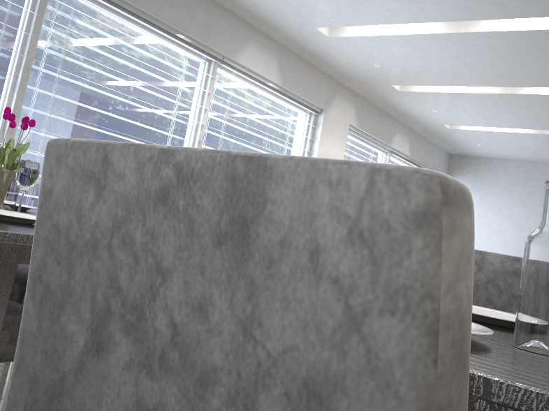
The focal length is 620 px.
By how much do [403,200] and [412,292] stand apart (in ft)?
0.15

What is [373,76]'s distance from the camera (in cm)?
641

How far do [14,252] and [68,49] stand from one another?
3.33 m

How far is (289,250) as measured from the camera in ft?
1.18

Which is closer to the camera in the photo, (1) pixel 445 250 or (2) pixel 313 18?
(1) pixel 445 250

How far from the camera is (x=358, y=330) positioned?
0.33 meters

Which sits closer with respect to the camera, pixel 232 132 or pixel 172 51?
pixel 172 51

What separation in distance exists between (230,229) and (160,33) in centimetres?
457

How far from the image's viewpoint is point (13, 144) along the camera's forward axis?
1670mm

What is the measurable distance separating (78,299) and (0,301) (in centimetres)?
66

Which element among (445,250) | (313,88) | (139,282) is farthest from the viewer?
(313,88)

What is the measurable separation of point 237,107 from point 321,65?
1197 mm

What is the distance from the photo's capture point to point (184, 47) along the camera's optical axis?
4930 millimetres

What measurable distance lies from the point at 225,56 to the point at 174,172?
499cm

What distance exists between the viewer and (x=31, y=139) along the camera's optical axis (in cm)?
393

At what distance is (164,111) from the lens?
490 centimetres

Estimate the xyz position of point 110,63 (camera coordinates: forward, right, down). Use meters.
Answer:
(4.37, -1.20, -1.03)

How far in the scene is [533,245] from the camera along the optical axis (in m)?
0.74

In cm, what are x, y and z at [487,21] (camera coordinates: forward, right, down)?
(466, 163, -141)

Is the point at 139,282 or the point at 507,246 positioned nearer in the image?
the point at 139,282

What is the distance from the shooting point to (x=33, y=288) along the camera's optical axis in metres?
0.53

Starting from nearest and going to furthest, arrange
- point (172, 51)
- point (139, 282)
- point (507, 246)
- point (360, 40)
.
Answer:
1. point (139, 282)
2. point (172, 51)
3. point (360, 40)
4. point (507, 246)

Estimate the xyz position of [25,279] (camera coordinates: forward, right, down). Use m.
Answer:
(1.80, -0.72, 0.21)
